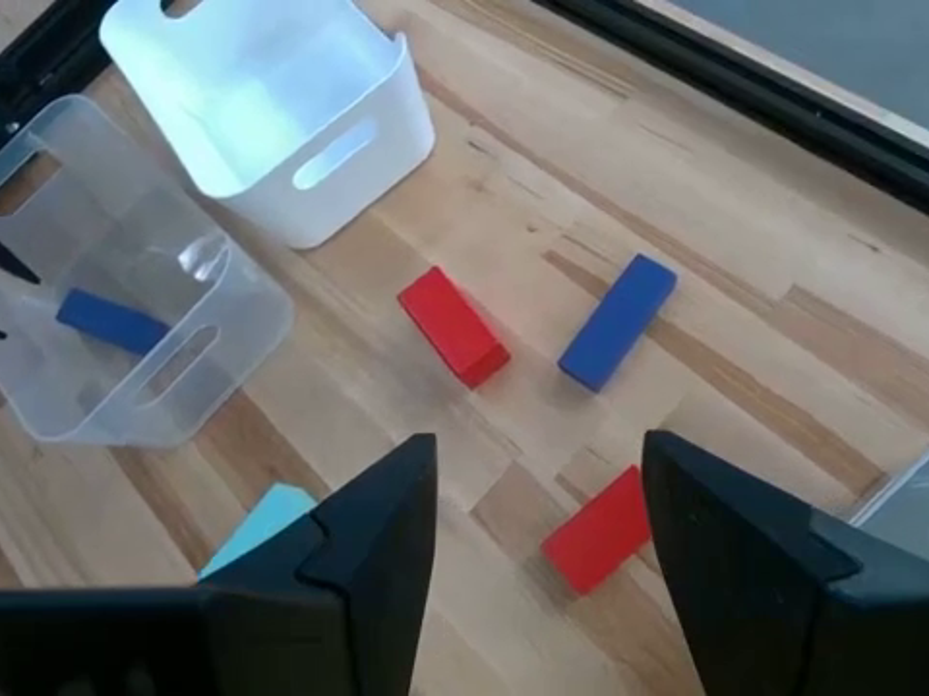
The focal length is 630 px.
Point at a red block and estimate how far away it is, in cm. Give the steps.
Location: (473, 354)
Endpoints: (415, 280), (490, 374)
Size in the image = √((490 − 415)² + (374 − 280)²) = 120 px
Actual size ≈ 6.6 cm
Distance = focal length × actual size / size in the image = 630 × 6.6 / 120 = 34.6 cm
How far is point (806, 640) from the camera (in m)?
0.06
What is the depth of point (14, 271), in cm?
39.3
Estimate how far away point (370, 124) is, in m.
0.35
